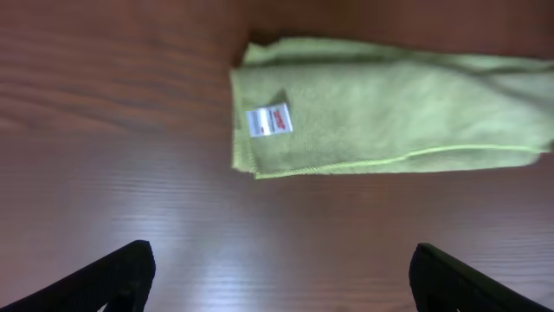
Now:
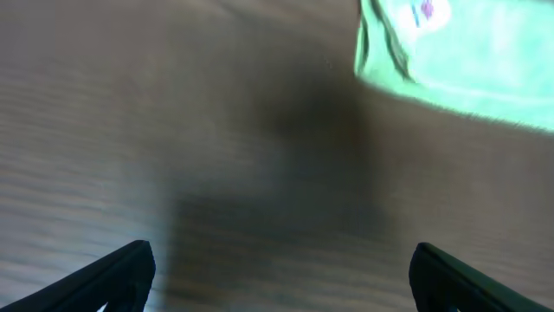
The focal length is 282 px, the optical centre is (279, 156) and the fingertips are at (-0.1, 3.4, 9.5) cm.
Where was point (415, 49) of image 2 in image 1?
[267, 150]
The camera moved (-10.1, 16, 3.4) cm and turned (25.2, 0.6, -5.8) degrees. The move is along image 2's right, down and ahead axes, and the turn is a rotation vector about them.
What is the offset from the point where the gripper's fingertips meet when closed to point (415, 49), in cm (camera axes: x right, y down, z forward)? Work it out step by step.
Match in image 1: (267, 150)
Lens distortion: small
Corrected for the turn = (267, 150) rotated by (-25.2, -0.6, 5.8) degrees = (257, 280)
Shift in y = 280 - 49 = 231 px
Pixels from centre = 280 - 156 = 124 px
Depth = (focal length * move down - pixels from centre * move ahead) / shift = (282 * 16 - 124 * 3.4) / 231 = (4512 - 421.6) / 231 = 4090.4 / 231 = 17.7 cm
Right of the camera = (x - centre x) * depth / focal length = (415 - 279) * 17.7 / 282 = 8.5 cm
Down from the camera = (y - centre y) * depth / focal length = (49 - 156) * 17.7 / 282 = -6.7 cm
From the fingertips = (right, down, depth) - fingertips = (8.5, -6.7, 17.7) - (-0.1, 3.4, 9.5) = (8.6, -10.1, 8.2) cm
Between the fingers? no
